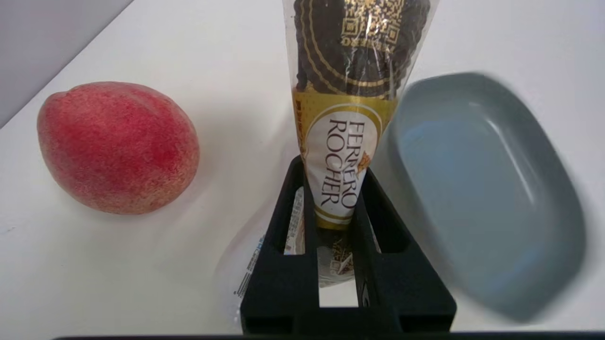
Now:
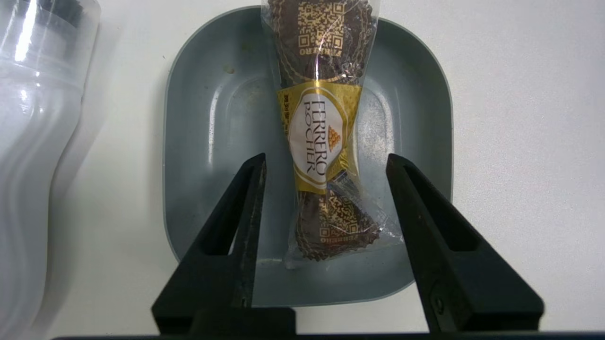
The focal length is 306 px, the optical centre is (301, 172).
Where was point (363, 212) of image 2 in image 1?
moved
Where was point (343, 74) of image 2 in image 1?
moved
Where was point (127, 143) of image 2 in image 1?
hidden
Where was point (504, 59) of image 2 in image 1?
out of view
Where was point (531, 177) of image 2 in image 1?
out of view
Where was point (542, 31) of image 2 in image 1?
out of view
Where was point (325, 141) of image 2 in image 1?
moved
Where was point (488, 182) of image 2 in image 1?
out of view
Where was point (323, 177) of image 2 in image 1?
moved
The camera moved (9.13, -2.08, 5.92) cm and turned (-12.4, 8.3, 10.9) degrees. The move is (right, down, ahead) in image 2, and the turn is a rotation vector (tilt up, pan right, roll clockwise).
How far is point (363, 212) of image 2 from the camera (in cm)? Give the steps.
In image 1: it moved, so can't triangulate
Estimated depth ≈ 13.7 cm
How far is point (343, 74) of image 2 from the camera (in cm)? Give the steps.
In image 1: it moved, so can't triangulate
Estimated depth ≈ 12.2 cm
